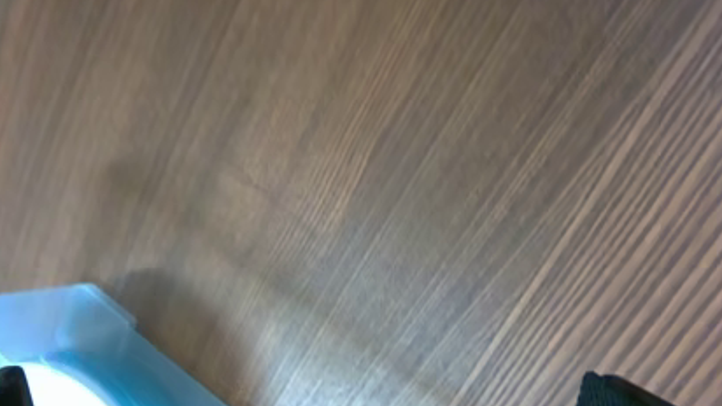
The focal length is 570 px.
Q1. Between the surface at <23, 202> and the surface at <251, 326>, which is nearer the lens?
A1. The surface at <251, 326>.

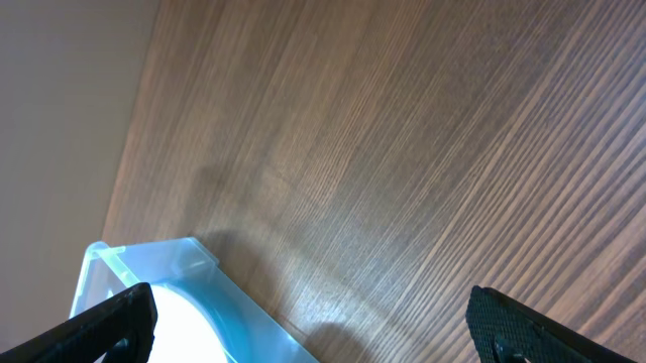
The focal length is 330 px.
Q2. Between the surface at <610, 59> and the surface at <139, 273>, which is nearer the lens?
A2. The surface at <610, 59>.

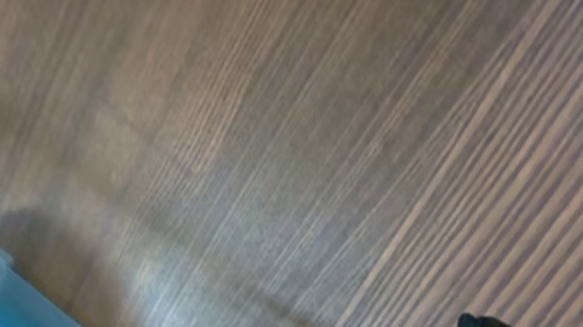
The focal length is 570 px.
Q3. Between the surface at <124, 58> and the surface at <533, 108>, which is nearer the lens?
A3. The surface at <533, 108>.

